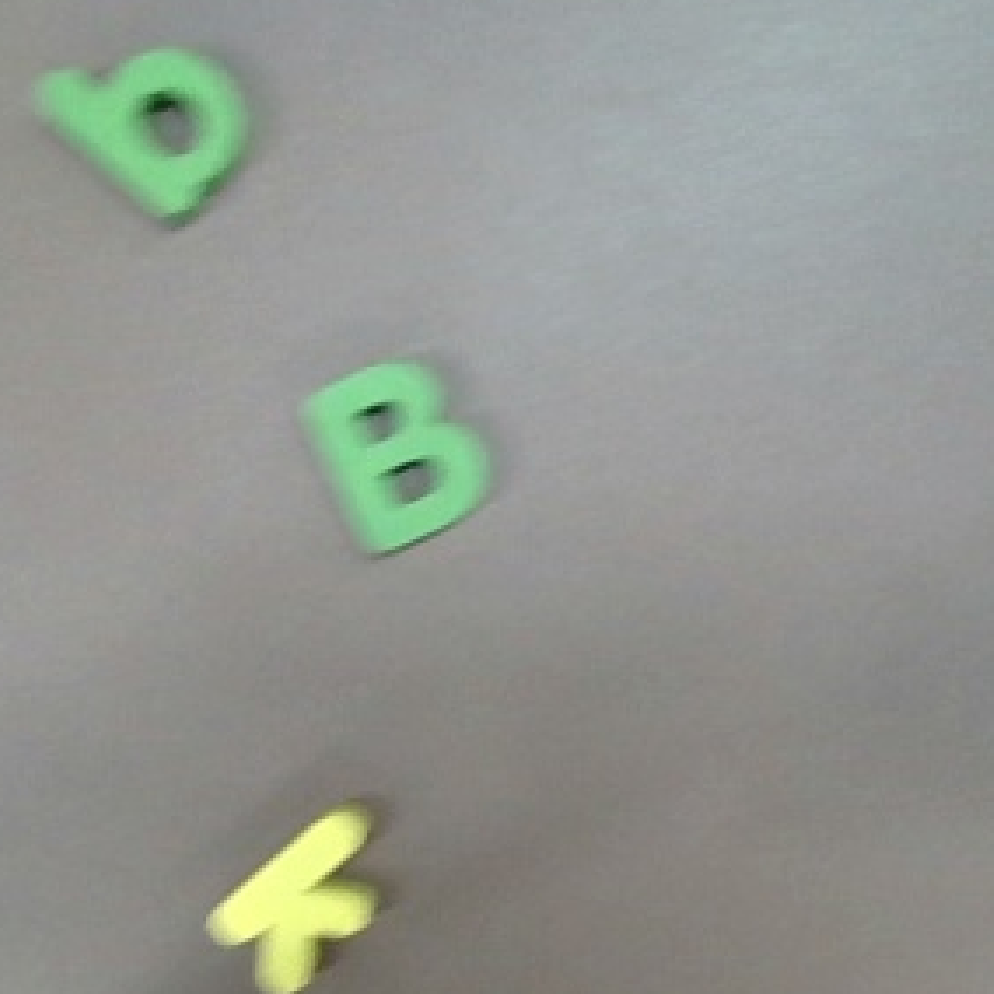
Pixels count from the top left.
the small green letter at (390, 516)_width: 1.0 inches
